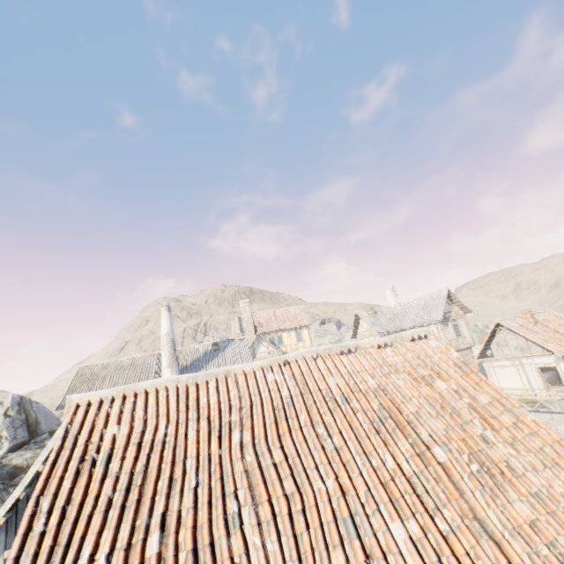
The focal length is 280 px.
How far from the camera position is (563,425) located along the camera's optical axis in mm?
16562

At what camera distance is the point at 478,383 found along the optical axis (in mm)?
5535

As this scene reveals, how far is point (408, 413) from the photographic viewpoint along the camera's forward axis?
492cm

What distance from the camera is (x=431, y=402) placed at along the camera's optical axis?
5.12 m

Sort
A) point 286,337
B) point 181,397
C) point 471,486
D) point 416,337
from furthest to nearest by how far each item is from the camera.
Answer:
point 286,337 → point 416,337 → point 181,397 → point 471,486

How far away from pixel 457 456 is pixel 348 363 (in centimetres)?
232

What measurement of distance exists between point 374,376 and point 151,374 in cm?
2089

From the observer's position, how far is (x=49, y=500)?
12.2 ft

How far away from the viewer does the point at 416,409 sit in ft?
16.4

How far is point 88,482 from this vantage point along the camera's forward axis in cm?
394

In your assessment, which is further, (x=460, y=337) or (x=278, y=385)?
(x=460, y=337)

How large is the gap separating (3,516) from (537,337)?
27.7m

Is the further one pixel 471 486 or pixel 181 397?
pixel 181 397

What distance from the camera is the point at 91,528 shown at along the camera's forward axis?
3.49 meters

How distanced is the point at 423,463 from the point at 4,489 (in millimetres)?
18519

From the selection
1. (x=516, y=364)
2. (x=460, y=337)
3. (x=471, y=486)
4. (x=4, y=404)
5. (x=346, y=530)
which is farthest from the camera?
(x=460, y=337)

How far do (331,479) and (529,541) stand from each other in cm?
237

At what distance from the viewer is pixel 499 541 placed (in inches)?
134

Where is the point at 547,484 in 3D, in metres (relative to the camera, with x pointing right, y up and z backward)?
(3.68, -2.80, -3.90)

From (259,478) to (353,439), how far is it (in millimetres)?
1569

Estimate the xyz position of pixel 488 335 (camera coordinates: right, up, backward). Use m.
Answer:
(16.48, -4.25, -22.48)

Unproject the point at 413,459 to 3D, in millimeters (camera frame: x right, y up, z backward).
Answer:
(1975, -2661, -4227)

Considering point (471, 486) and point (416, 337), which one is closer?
point (471, 486)
